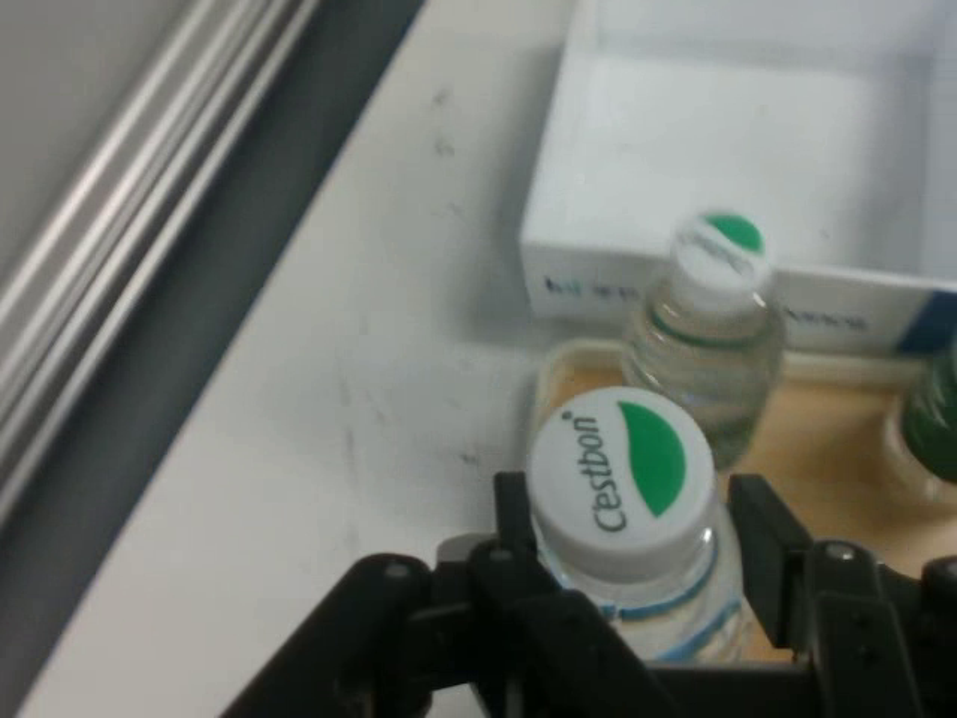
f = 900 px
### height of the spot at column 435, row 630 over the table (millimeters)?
About 299 millimetres.

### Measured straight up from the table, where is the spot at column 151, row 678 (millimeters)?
About 0 millimetres.

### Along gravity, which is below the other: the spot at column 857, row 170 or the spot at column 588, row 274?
The spot at column 857, row 170.

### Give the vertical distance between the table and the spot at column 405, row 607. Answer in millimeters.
About 303 millimetres.

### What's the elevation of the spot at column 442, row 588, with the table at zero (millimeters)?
About 293 millimetres.

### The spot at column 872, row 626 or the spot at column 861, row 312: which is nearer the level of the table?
The spot at column 861, row 312.

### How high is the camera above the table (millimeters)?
About 430 millimetres.

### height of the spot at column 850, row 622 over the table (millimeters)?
About 312 millimetres.

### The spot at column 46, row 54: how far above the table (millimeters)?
About 27 millimetres.

